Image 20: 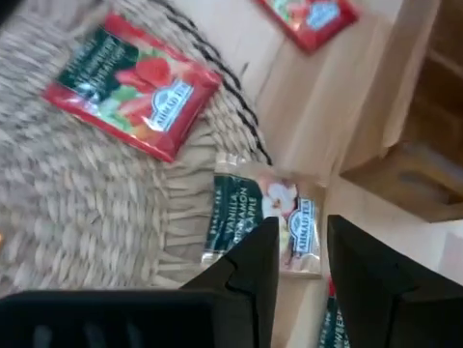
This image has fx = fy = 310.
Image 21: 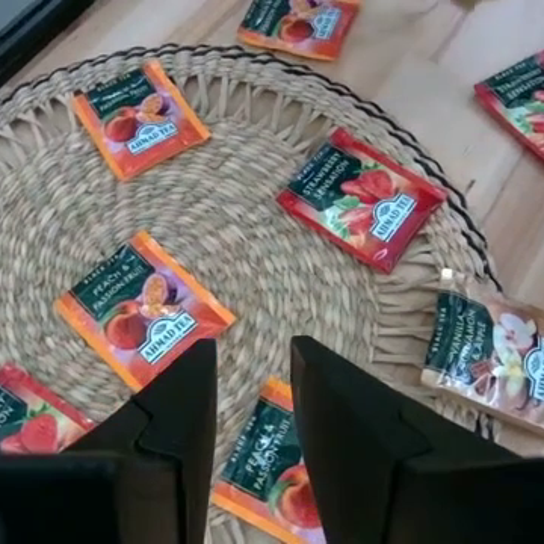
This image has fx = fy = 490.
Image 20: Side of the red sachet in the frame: left.
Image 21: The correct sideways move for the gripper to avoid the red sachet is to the left.
